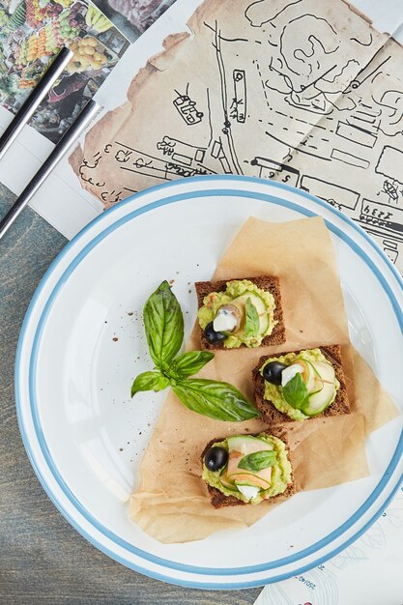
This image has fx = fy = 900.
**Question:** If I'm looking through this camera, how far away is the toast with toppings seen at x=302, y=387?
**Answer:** About 56.0 cm

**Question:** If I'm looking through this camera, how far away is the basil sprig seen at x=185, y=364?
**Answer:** About 57.8 cm

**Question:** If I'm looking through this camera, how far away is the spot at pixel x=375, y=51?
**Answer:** About 59.2 cm

